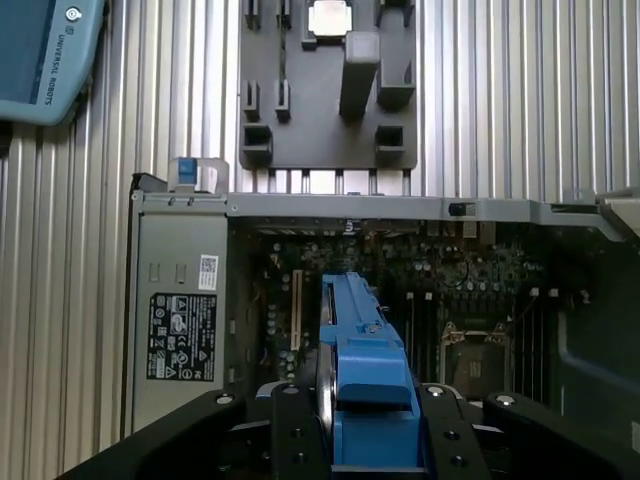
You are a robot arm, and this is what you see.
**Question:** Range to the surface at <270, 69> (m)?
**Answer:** around 0.463 meters

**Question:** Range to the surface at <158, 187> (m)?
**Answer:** around 0.321 meters

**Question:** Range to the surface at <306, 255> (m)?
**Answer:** around 0.438 meters

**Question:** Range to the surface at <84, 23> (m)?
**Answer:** around 0.438 meters

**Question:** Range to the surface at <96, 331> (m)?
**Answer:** around 0.458 meters

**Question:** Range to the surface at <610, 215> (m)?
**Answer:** around 0.299 meters

